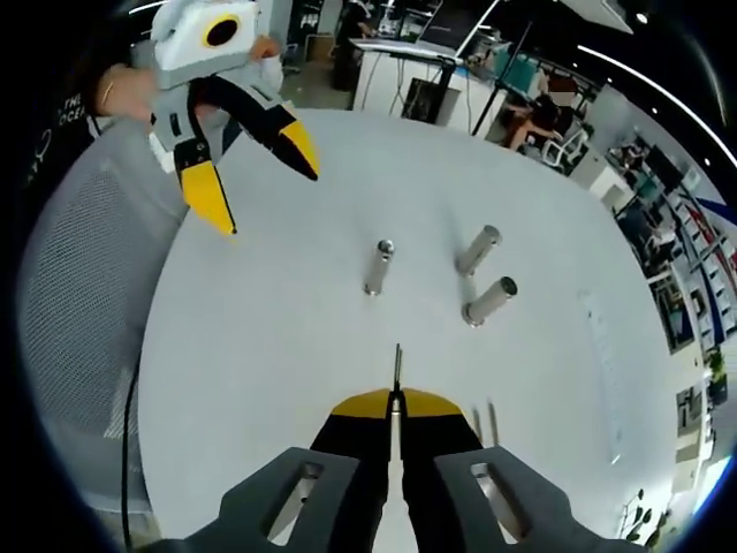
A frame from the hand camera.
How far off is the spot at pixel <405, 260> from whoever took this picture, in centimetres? Its depth is about 25.3 cm.
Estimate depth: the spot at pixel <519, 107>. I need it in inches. Depth: 60.4 in.
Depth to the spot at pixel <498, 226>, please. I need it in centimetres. Estimated at 32.4 cm.
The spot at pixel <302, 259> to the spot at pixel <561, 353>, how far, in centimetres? Straight line: 32.1 cm.
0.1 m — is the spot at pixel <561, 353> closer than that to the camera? Nope.
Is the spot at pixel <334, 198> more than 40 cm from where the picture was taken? Nope.
